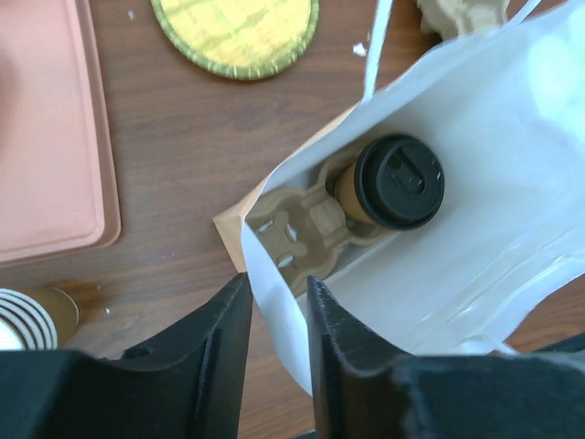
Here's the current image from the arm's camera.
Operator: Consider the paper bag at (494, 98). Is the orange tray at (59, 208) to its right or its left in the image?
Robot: Left
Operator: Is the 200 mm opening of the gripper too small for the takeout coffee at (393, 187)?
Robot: No
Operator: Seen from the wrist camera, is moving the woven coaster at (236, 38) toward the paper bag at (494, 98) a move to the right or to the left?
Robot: Right
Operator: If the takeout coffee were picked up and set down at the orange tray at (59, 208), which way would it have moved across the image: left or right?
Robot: Left
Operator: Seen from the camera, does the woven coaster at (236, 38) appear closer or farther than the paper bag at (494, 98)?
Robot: Farther
